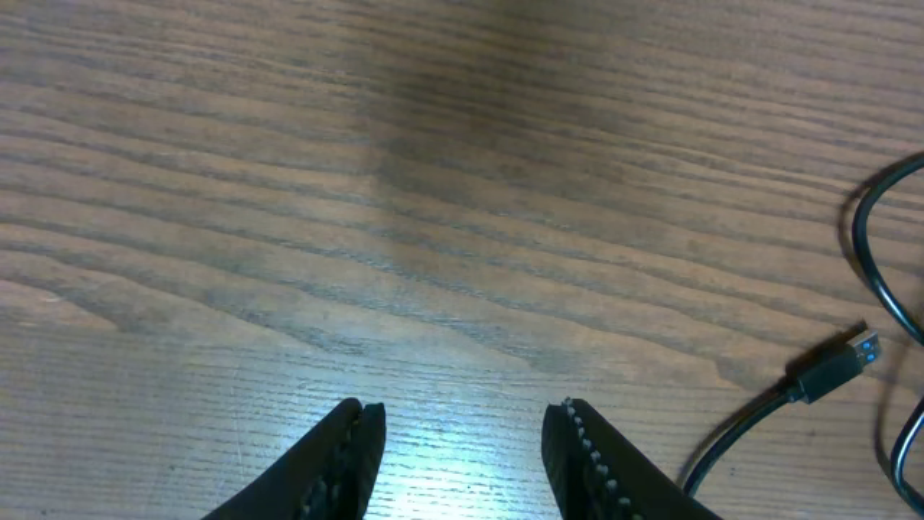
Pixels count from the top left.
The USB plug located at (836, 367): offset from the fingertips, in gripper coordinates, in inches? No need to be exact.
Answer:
right by 6, down by 2, forward by 3
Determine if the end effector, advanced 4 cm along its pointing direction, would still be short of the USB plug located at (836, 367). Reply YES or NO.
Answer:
YES
